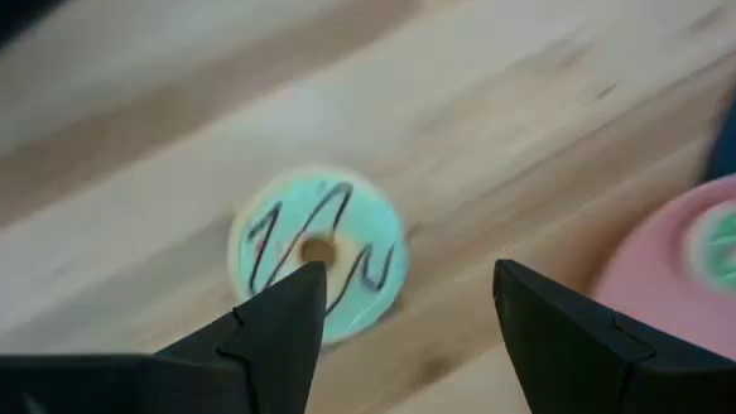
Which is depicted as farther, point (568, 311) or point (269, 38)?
point (269, 38)

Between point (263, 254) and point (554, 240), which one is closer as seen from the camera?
point (263, 254)

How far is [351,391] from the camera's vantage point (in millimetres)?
216

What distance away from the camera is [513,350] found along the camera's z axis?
94mm

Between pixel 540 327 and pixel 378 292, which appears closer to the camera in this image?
pixel 540 327

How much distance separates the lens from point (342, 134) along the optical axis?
213 millimetres

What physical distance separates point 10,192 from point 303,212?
0.143 m

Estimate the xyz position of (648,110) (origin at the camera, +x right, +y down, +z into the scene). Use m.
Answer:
(0.162, -0.056, 0.230)

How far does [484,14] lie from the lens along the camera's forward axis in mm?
219

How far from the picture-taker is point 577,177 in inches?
8.92

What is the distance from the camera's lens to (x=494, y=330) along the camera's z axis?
8.79 inches

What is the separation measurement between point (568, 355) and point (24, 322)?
0.789ft

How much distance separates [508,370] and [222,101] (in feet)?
0.687

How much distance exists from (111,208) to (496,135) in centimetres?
20.1

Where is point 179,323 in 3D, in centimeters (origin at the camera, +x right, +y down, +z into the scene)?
(-9.5, 5.9, 20.6)

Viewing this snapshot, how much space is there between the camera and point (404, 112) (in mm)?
216

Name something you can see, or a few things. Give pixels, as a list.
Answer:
- pale green iced ring donut (320, 251)

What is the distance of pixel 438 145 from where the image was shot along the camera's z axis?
0.218 meters
